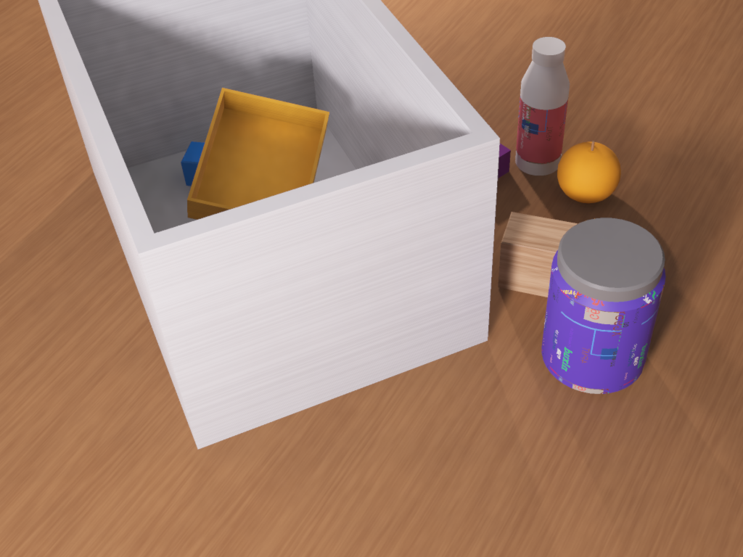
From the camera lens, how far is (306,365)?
777mm

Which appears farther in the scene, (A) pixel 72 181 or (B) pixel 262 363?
(A) pixel 72 181

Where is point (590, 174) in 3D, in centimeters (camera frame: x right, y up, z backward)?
(20.5, 9.7, -92.9)

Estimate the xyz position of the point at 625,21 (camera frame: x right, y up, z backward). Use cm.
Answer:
(30.3, 30.7, -118.6)

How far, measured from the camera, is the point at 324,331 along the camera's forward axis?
758 mm

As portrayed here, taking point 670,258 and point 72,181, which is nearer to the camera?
point 670,258

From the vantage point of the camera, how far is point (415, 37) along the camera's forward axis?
118.3 centimetres

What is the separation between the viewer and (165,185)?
1.01 m

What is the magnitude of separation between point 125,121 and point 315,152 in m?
0.23

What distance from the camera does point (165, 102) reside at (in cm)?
100.0

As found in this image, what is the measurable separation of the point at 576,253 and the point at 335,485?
0.26 meters

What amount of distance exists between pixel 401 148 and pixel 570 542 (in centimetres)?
35.5

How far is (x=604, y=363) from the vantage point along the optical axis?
2.543 ft

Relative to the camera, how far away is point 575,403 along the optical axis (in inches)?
31.69

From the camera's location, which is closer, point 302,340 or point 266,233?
point 266,233

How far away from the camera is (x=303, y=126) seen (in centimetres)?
90.5

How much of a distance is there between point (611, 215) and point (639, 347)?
0.22 metres
